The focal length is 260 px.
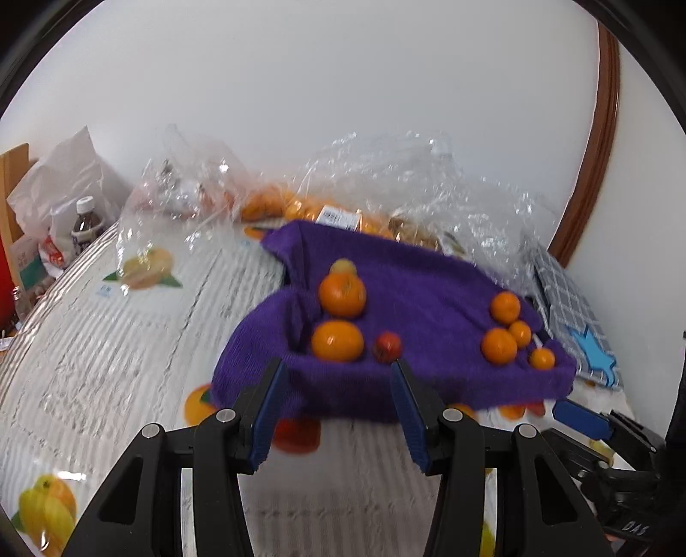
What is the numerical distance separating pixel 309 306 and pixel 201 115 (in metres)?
0.412

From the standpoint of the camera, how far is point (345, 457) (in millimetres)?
136

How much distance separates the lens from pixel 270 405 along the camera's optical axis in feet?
0.293

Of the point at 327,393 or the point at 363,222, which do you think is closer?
the point at 327,393

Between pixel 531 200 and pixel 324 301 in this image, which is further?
pixel 531 200

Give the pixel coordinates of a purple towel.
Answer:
[412, 274]

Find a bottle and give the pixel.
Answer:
(86, 223)

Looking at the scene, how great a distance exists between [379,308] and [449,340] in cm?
7.9

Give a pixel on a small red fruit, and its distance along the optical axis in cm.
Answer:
(387, 347), 19.0 cm

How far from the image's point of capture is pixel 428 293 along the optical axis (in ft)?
1.026

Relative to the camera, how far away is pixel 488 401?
0.183 meters

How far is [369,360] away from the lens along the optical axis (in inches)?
7.81

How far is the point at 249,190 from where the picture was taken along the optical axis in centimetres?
31.7

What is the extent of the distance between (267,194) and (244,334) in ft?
0.950

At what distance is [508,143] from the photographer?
416mm

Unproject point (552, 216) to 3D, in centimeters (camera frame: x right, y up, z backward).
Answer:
(59.2, 22.4, -53.0)

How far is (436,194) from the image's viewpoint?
39.7cm

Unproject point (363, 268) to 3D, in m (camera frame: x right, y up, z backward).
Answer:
(0.029, 0.033, -0.312)

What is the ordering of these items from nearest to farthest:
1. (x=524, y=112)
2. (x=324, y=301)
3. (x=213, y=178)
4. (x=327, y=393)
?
1. (x=327, y=393)
2. (x=324, y=301)
3. (x=213, y=178)
4. (x=524, y=112)

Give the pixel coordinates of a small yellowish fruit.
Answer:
(343, 266)

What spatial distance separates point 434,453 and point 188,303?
0.675 ft

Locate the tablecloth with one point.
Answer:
(107, 364)
